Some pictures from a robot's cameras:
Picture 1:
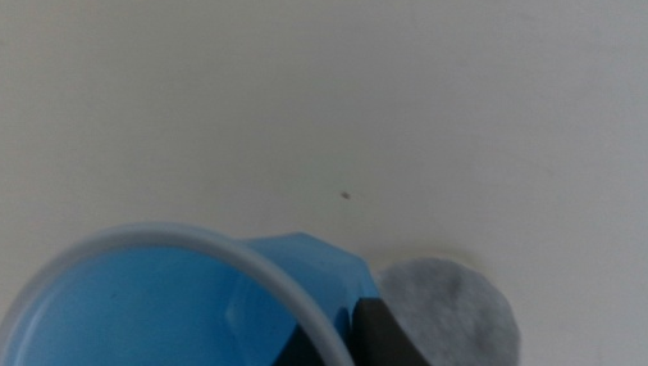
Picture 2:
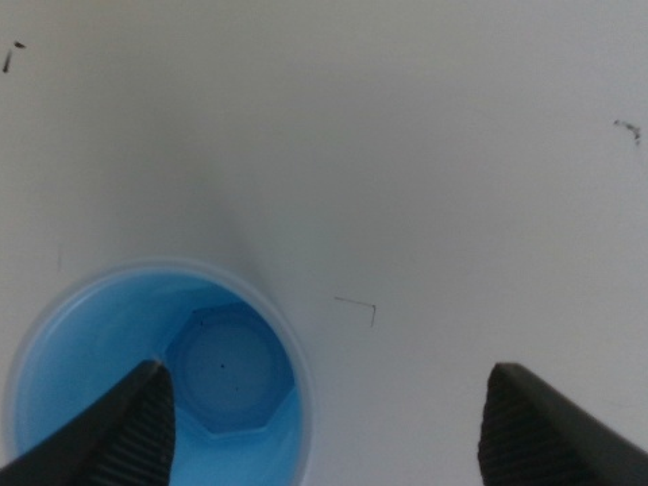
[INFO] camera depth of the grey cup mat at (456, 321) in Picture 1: 11.2 in
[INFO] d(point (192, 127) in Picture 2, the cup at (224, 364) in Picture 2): 3.3 in
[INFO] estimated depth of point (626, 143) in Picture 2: 8.4 in
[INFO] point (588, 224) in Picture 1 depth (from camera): 11.6 in
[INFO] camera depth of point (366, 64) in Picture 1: 12.7 in
